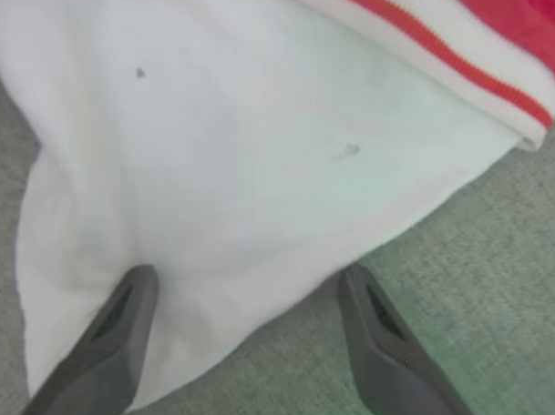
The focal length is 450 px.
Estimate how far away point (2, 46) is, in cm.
9.1
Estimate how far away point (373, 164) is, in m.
0.096
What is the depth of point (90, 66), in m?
0.093
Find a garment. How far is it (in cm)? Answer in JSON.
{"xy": [259, 121], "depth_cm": 9.5}
